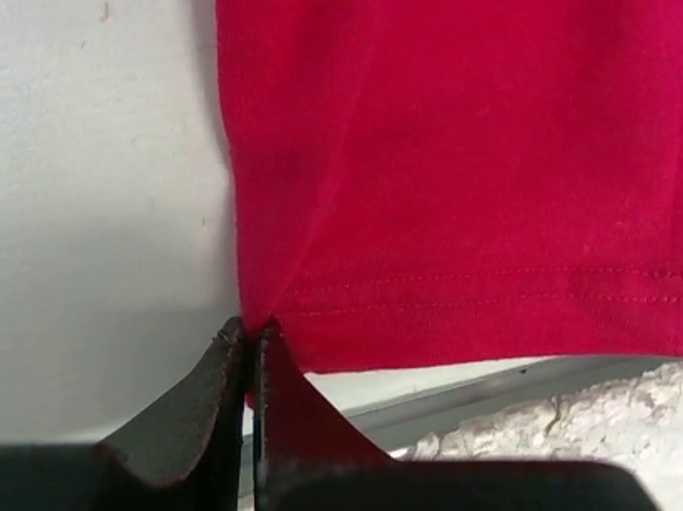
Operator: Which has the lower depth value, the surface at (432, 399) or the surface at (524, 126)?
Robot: surface at (524, 126)
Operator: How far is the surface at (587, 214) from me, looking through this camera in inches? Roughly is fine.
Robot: 6
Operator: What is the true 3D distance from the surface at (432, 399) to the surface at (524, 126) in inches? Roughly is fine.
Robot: 3
